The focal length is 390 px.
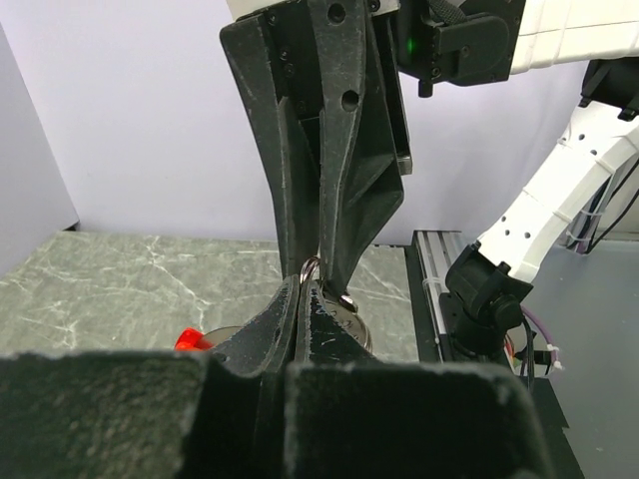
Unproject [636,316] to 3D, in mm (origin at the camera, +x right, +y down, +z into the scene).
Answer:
(481, 113, 584)

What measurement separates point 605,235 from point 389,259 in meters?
0.400

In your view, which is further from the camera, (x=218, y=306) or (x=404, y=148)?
(x=218, y=306)

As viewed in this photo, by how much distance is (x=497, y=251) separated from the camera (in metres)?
0.443

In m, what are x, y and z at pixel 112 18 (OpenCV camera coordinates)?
(-0.329, -0.357, 0.617)

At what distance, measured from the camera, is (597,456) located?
1.357 ft

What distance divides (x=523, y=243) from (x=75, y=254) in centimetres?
74.6

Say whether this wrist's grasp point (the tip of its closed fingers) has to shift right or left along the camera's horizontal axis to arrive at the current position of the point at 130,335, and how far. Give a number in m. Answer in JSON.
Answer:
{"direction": "left", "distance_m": 0.267}

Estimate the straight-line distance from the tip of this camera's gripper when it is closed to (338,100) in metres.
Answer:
0.076

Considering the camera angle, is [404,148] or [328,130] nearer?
[328,130]

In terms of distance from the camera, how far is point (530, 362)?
1.613 ft

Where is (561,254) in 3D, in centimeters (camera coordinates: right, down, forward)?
(44.8, 2.4, 71.4)

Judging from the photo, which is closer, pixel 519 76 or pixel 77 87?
pixel 519 76

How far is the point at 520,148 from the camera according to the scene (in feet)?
2.223

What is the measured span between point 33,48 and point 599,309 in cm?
101.3

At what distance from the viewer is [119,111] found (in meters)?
0.700

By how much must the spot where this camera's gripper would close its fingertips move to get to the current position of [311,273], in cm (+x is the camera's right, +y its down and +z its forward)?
(0.3, -0.4, 1.3)

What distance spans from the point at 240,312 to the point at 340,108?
0.491m

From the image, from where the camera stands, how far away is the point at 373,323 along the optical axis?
0.581 metres

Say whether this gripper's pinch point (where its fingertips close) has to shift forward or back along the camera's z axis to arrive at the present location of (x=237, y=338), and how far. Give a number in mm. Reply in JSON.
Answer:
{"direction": "back", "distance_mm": 61}

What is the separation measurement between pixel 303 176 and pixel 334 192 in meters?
0.029

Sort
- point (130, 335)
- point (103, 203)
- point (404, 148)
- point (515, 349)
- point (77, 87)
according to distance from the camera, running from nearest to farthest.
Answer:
point (404, 148)
point (515, 349)
point (130, 335)
point (77, 87)
point (103, 203)

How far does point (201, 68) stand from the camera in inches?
25.51

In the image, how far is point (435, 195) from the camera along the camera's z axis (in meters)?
0.740

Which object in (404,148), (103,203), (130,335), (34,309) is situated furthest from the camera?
(103,203)

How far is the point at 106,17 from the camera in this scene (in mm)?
617

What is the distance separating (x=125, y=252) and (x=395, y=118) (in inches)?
26.88
